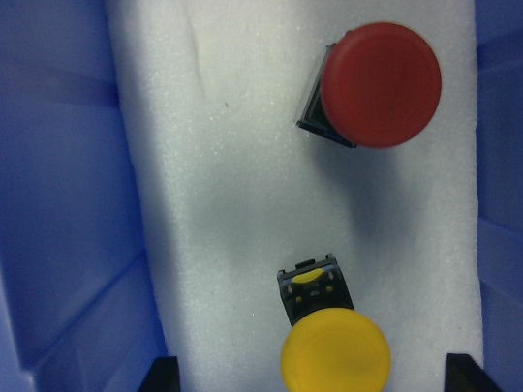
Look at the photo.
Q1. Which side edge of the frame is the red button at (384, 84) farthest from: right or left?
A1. left

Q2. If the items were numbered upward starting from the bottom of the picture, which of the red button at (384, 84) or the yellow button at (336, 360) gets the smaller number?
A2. the yellow button

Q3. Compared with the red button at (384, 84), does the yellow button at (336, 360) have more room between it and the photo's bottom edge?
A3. no

